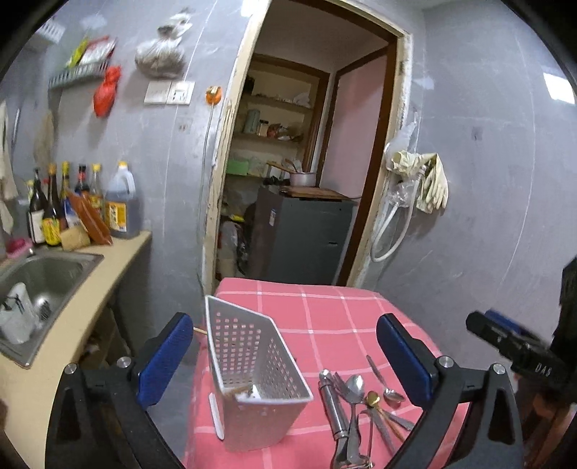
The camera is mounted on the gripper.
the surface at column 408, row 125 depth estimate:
780mm
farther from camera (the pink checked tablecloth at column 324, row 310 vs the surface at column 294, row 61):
the surface at column 294, row 61
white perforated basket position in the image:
column 252, row 375
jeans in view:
false
